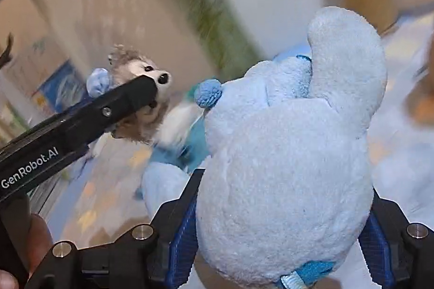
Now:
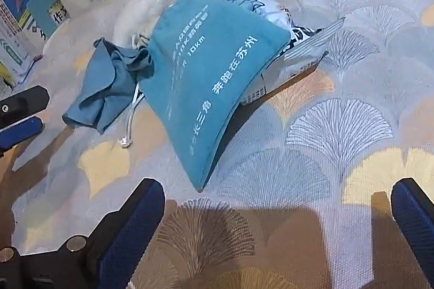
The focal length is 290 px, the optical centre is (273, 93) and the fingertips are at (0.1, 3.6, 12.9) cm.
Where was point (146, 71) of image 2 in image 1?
[189, 160]
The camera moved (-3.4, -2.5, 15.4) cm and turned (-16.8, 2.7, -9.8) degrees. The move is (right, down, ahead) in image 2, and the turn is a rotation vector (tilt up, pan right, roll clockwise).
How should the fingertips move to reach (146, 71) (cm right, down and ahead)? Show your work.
Match in image 1: (189, 160)
Lens distortion: significant, but it mostly cancels in the depth
With the camera's turn undone = (189, 160) rotated by (16.8, -2.7, 9.8) degrees = (173, 58)
Shift in x = 173 - 146 = 27 px
Pixels from centre = 173 - 273 = -100 px
Depth = (focal length * move right - pixels from centre * move ahead) / shift = (290 * (-3.4) - (-100) * 15.4) / 27 = (-986 - (-1540)) / 27 = 554 / 27 = 20.5 cm
Right of the camera ≈ -9.6 cm
Down from the camera ≈ -1.6 cm
From the fingertips = (right, down, depth) - fingertips = (-9.6, -1.6, 20.5) - (0.1, 3.6, 12.9) = (-9.7, -5.2, 7.6) cm
Would closing now pinch that exact spot? no
